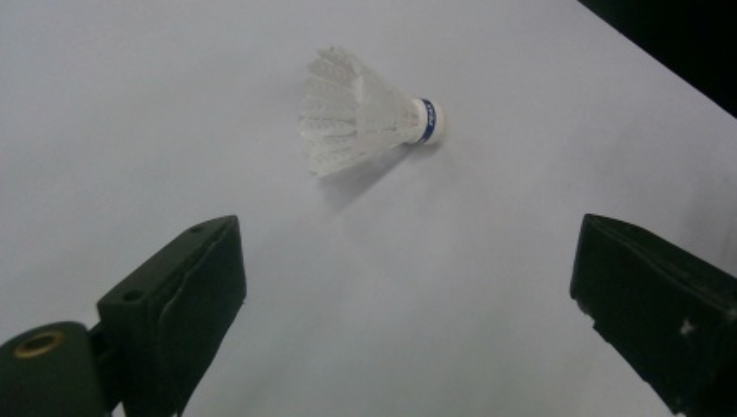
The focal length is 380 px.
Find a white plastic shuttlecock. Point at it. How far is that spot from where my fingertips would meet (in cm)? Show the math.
Where the fingertips would meet: pixel (400, 233), depth ≈ 11.4 cm
White plastic shuttlecock: pixel (358, 119), depth ≈ 16.3 cm
Forward = object depth - fingertip depth = 16.3 - 11.4 = 4.9 cm
Right of the fingertips ≈ -1.4 cm
Down from the fingertips ≈ -4.6 cm
Distance = sqrt(forward^2 + right^2 + down^2) = sqrt(4.9^2 + (-1.4)^2 + (-4.6)^2) = 6.9 cm
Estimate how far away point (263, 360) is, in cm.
15.6
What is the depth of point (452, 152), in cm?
23.2
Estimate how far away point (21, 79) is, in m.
0.183
